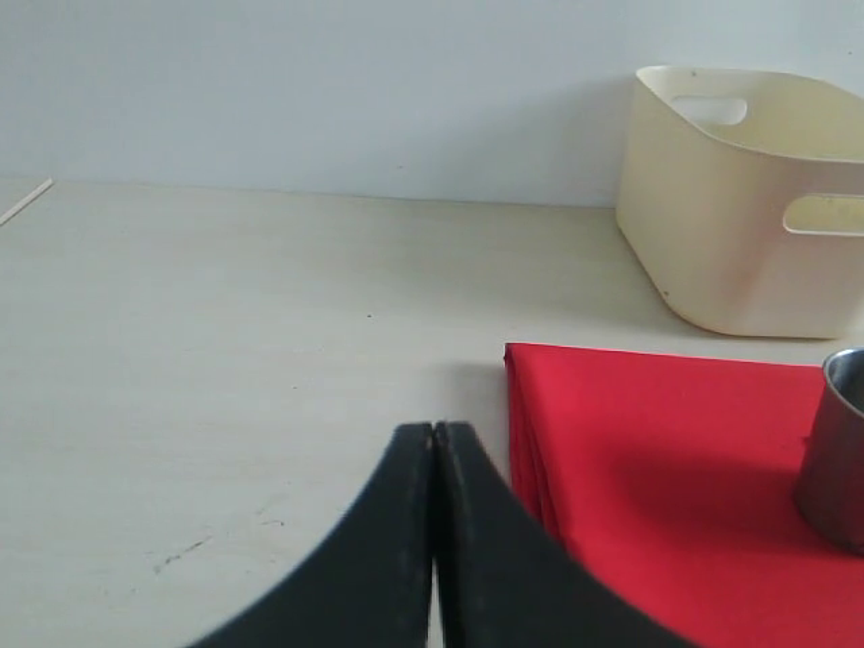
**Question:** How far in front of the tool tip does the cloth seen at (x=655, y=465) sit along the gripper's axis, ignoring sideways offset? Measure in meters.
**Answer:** 0.186

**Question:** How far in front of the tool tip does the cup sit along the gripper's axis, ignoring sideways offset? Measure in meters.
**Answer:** 0.152

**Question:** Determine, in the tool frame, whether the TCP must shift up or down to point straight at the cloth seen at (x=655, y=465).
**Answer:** down

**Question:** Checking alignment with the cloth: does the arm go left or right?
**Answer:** right

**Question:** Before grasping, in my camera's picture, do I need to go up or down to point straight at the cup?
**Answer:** down

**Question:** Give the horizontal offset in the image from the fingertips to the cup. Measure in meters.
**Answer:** 0.179 right

